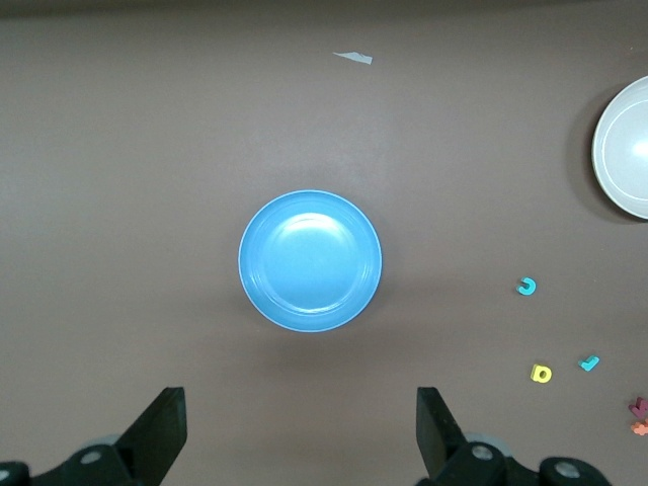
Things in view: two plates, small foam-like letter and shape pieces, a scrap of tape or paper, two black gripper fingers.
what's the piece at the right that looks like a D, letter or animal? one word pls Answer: Letter
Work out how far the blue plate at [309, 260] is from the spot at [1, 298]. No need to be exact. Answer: about 460 millimetres
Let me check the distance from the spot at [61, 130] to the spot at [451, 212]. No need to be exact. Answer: about 568 millimetres
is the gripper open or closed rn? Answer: The gripper is open, with its two black fingers well apart.
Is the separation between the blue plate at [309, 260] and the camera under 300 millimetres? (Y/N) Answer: N
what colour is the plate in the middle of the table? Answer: The plate in the middle is blue.
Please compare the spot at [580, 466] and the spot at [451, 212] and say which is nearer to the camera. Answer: the spot at [580, 466]
